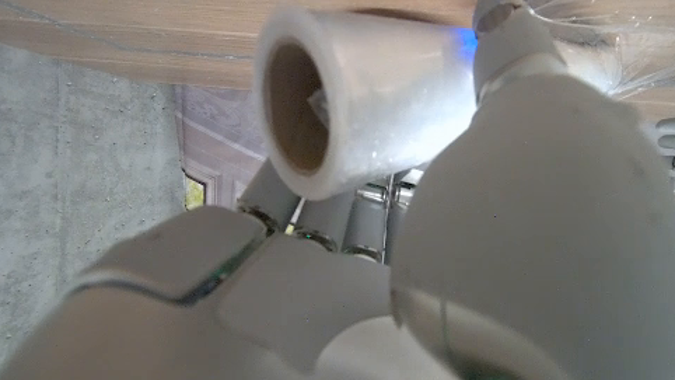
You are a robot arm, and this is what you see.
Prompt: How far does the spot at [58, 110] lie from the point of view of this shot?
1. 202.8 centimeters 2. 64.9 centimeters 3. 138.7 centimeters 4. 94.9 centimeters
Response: 2.

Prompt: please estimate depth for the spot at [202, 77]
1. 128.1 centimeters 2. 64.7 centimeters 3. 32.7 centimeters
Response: 2.

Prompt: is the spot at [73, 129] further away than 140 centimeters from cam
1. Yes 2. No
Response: 2.

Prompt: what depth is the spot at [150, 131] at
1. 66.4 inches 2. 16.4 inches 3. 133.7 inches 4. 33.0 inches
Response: 4.

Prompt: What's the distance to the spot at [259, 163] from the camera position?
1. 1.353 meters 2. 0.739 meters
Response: 2.

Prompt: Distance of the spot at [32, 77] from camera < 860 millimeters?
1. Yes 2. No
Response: 1.

